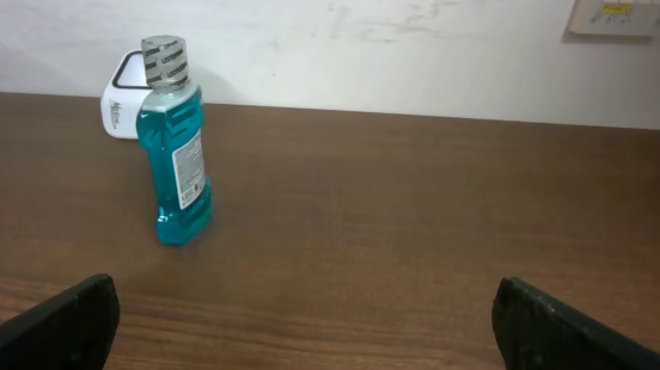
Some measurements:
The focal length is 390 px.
Looking at the gripper, is the bottle at (170, 117) off to its left or its right? -> left
Distance from the jaw tips to the bottle at (170, 117) along the approach axis? Measure in cm. -> 20.0
